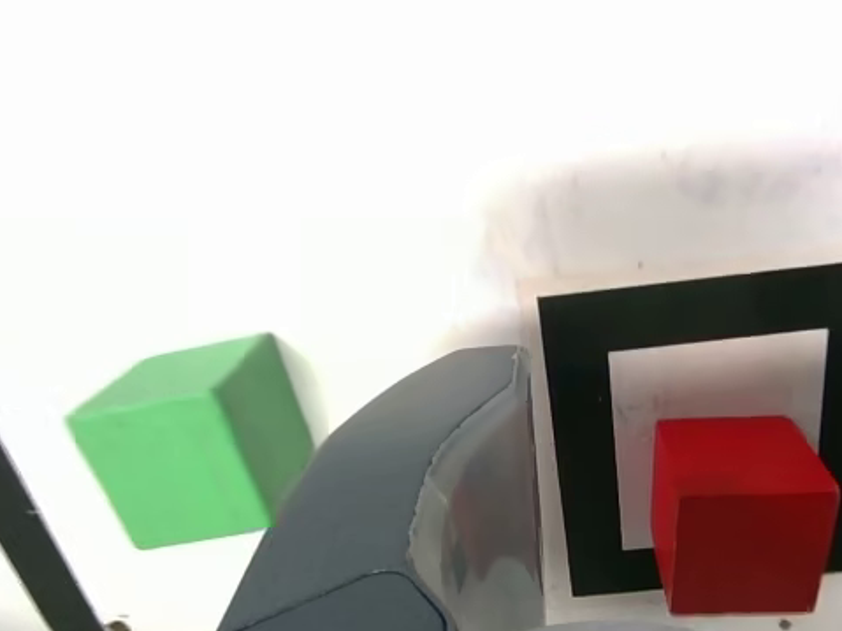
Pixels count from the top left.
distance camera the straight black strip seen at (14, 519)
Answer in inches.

Estimated at 8.8 inches.

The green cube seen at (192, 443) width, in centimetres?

About 5.4 centimetres.

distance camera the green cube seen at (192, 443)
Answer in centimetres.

Close to 16.3 centimetres.

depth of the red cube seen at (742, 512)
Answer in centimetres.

Somewhere near 16.7 centimetres.

